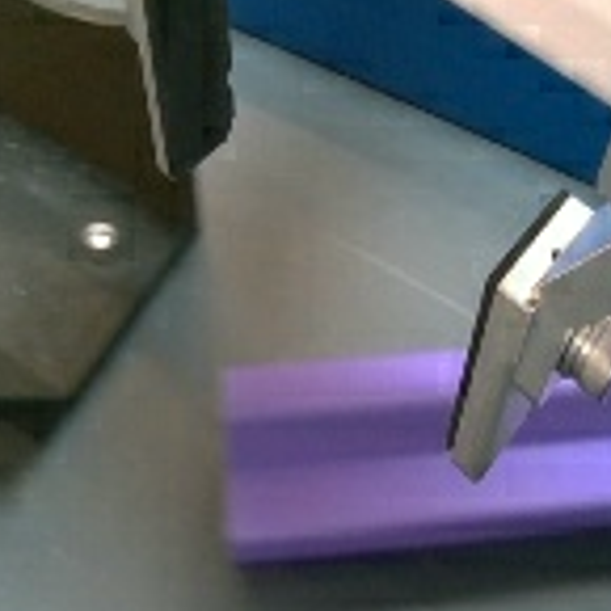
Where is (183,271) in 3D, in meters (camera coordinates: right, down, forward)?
(-0.046, -0.009, 0.248)

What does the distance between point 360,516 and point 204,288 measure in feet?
0.334

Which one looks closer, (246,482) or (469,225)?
(246,482)

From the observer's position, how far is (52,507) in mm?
198

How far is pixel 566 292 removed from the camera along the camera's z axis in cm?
10.6

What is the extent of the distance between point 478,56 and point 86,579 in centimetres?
21.0

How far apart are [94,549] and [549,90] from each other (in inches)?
8.38

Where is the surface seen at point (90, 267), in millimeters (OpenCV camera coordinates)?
(-78, -10, 238)

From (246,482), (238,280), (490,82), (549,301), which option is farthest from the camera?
(490,82)

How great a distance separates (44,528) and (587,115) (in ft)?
0.753

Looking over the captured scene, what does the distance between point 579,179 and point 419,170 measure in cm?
6.7

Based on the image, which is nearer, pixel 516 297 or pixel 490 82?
pixel 516 297

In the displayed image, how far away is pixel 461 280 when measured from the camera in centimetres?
25.1

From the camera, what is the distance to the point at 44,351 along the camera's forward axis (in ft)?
0.717

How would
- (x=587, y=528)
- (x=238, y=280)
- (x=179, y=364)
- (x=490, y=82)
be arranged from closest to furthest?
1. (x=587, y=528)
2. (x=179, y=364)
3. (x=238, y=280)
4. (x=490, y=82)

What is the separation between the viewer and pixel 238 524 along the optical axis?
0.167 m

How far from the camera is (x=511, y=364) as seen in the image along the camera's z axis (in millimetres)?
120

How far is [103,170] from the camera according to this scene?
0.863 feet

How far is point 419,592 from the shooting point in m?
0.188

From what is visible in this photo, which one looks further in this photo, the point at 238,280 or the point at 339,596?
the point at 238,280

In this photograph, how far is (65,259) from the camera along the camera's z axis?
240 mm

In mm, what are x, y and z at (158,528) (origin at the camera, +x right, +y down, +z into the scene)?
(-45, 51, 195)

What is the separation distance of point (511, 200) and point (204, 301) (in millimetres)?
129
